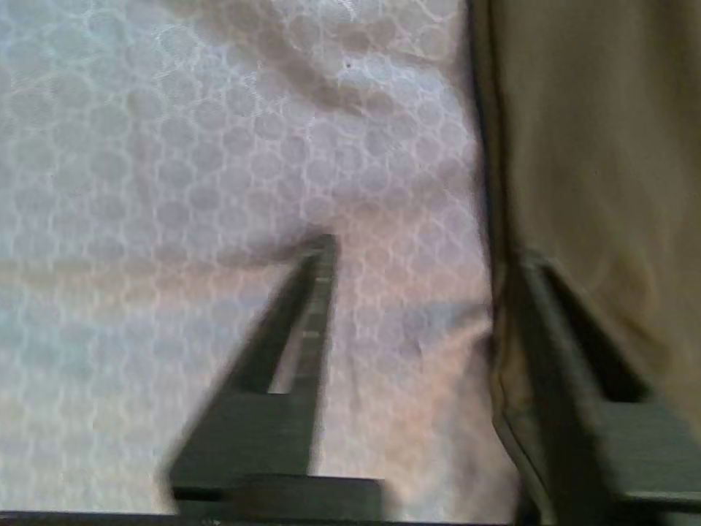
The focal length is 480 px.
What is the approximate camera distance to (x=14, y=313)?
0.376 feet

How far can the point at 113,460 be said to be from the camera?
0.399 ft

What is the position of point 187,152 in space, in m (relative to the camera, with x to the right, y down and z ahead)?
(-0.039, -0.027, 0.118)

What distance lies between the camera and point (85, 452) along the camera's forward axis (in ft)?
0.39

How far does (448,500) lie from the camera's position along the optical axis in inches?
6.08

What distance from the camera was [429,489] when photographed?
0.495ft

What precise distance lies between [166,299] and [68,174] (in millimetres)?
36

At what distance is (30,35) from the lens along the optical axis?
10.8cm

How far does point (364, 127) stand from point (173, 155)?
47 millimetres

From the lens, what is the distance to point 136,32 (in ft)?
0.37

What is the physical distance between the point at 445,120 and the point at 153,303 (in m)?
0.09

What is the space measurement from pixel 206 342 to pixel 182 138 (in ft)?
0.17

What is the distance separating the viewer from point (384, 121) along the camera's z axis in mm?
124

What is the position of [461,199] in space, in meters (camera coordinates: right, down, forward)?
(0.031, -0.018, 0.131)

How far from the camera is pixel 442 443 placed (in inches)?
5.88

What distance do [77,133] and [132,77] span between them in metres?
0.02

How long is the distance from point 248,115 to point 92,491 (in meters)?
0.10

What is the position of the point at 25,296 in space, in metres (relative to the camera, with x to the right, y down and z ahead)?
(-0.075, 0.008, 0.115)
